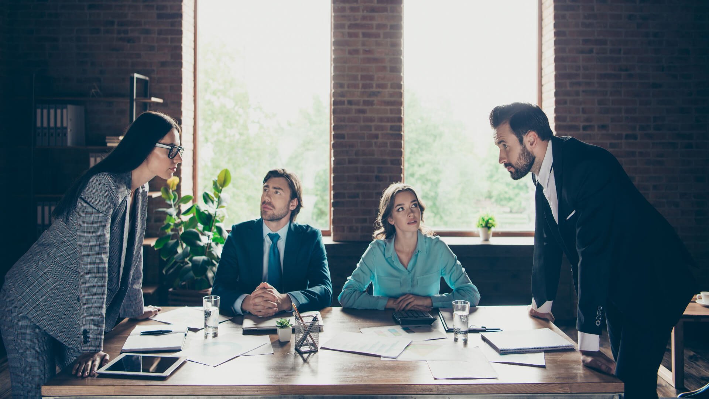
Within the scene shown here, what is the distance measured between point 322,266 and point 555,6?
319 cm

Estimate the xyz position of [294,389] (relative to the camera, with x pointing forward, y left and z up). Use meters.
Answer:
(1.39, 0.17, -0.56)

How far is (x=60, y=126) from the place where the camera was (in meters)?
3.87

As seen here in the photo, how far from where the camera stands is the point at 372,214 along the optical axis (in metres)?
4.12

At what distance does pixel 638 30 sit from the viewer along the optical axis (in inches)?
160

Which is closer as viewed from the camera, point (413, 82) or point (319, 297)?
point (319, 297)

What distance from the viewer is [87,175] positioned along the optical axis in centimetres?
175

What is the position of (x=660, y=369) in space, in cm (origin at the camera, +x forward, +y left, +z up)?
(313, -201, -112)

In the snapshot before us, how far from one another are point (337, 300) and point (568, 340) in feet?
8.46

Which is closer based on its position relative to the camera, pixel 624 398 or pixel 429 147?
pixel 624 398

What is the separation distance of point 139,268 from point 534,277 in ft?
5.73

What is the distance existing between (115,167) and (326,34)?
307 centimetres

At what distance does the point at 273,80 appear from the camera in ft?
14.7

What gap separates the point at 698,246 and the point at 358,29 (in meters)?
3.44

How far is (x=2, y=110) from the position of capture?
3.95 metres

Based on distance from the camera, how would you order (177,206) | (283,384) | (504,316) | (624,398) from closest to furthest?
(283,384)
(624,398)
(504,316)
(177,206)

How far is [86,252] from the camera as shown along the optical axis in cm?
164

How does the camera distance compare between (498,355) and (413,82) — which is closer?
(498,355)

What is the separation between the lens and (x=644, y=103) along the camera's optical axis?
13.4 ft

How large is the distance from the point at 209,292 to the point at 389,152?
6.10ft

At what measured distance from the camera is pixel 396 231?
261cm

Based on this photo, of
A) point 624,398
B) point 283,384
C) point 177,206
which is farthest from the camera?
point 177,206

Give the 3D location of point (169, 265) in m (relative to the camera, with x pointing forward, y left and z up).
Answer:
(3.75, 1.46, -0.52)
